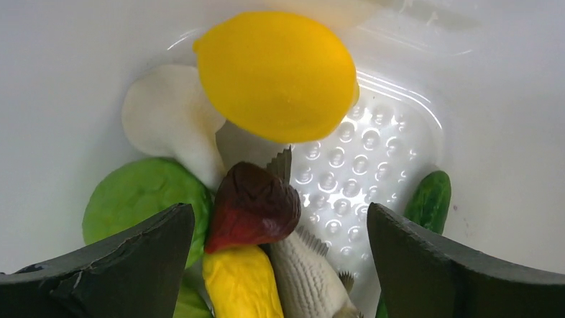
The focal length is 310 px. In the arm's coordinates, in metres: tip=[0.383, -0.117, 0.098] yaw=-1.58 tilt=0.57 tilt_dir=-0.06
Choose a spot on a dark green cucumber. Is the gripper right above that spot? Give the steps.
Dark green cucumber: at (427, 208)
Where the gripper would land: (276, 194)
Error right in the image ~ 0.104 m
Error up in the image ~ -0.022 m
Image right, in the arm's axes = (cos(yaw), sin(yaw)) = (cos(-1.58), sin(-1.58)) = (-0.009, -1.000)
Image up, in the arm's axes = (-sin(yaw), cos(yaw)) = (1.000, -0.009)
Move = error right * image right + error up * image up = 0.104 * (-0.009, -1.000) + (-0.022) * (1.000, -0.009) = (-0.023, -0.104) m
New position = tip + move = (0.383, -0.117) + (-0.023, -0.104) = (0.360, -0.221) m
Length of the move = sqrt((-0.023)**2 + (-0.104)**2) = 0.107 m
Lined up (within 0.02 m)? 0.107 >= 0.02, so no
